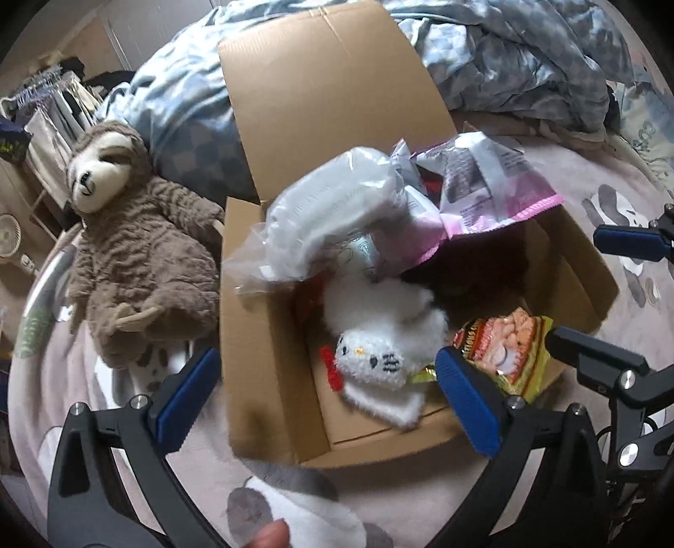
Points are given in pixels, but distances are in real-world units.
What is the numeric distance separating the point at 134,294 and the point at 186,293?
0.086 m

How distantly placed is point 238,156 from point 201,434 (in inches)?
12.41

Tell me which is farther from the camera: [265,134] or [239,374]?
[265,134]

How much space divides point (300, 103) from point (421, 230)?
18.3 centimetres

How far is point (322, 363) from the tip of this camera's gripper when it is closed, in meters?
0.113

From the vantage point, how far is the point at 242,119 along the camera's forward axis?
9.19 inches

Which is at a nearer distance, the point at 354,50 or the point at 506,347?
the point at 506,347

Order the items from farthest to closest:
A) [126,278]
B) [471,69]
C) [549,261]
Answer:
[471,69], [126,278], [549,261]

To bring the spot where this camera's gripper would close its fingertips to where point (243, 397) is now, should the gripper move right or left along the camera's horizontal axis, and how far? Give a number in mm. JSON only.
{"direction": "left", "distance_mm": 48}

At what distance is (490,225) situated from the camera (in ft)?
0.467

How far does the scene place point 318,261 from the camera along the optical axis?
0.578 ft

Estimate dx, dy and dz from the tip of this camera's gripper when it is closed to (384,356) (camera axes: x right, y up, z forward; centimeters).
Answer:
(3.6, -2.2, 3.0)

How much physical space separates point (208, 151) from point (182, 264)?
0.142 m

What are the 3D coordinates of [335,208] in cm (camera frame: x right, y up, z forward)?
(0.4, 3.5, 14.4)

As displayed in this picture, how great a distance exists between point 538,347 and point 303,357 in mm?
190

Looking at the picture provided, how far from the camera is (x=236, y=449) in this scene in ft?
0.337

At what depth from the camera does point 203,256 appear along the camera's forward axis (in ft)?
0.762

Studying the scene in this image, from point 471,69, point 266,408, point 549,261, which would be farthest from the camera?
point 471,69

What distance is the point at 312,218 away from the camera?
152 millimetres

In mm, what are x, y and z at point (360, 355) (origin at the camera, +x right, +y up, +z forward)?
(21, -58, 167)

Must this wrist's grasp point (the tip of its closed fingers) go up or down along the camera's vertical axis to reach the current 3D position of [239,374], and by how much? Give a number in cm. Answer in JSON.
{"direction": "down", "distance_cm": 2.5}

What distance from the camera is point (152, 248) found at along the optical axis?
21.7 centimetres

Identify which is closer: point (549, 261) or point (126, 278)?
point (549, 261)

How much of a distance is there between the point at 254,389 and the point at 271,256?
0.288ft

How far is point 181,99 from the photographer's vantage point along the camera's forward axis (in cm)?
20.9

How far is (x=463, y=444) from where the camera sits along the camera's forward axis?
0.172m

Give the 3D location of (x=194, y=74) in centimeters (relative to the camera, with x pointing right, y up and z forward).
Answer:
(-16.0, 23.2, 21.0)
